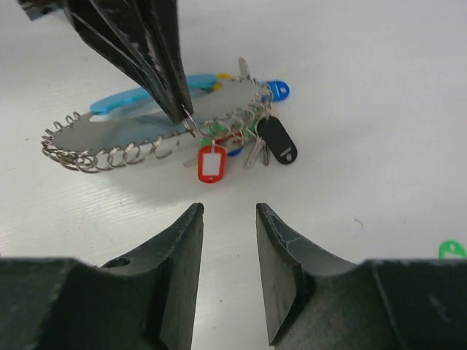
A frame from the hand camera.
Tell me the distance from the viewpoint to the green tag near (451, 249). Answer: 24.3 centimeters.
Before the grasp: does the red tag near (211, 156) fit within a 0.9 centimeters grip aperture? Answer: No.
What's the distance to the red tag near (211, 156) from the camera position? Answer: 22.2 centimeters.
